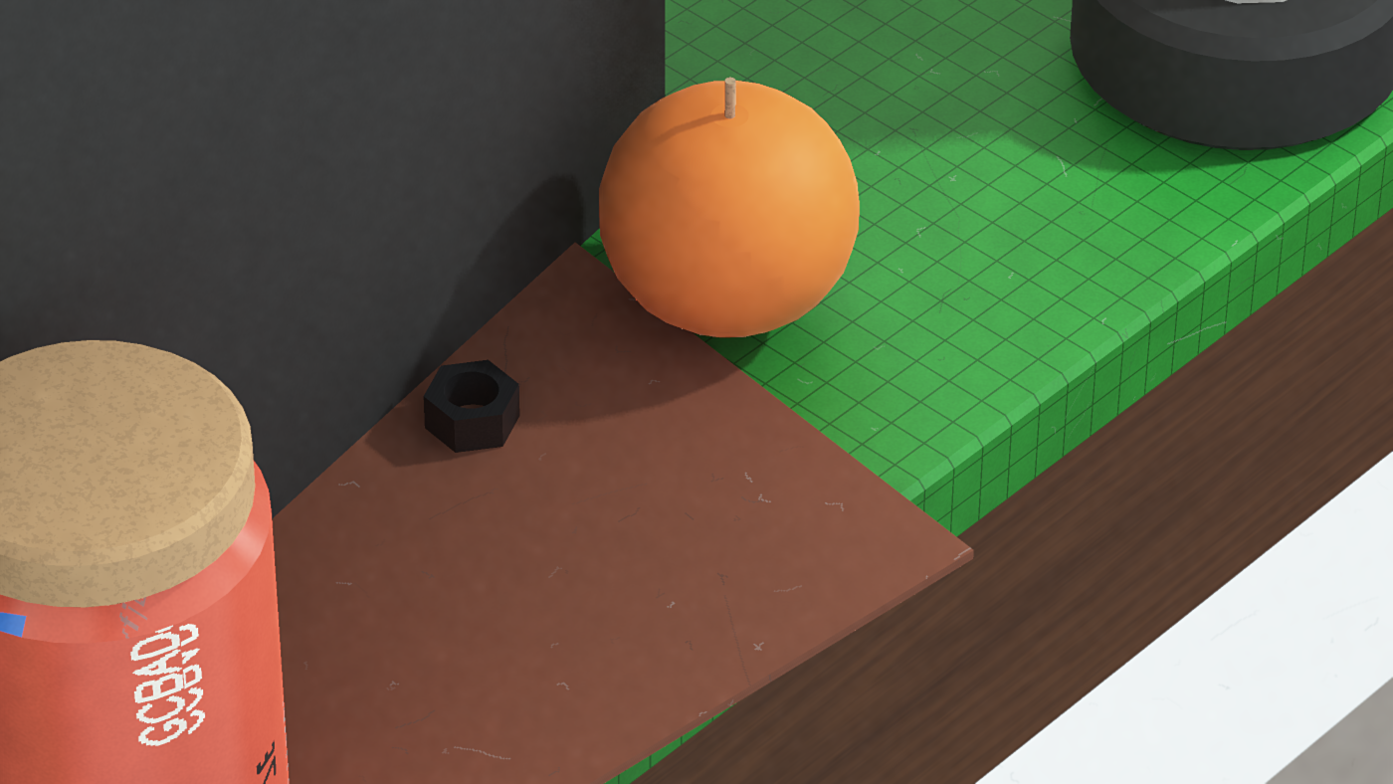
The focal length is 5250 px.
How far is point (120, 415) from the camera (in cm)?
103.4
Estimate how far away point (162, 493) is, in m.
1.017
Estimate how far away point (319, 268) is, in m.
1.160
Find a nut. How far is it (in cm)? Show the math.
Location: (472, 391)
Edges: (424, 406), (518, 406)
Span in pixels = 518 − 424 = 94 px
True span ≈ 2.2 cm
Distance from the camera = focal length × true span / span in pixels = 5250 × 2.2 / 94 = 122.9 cm
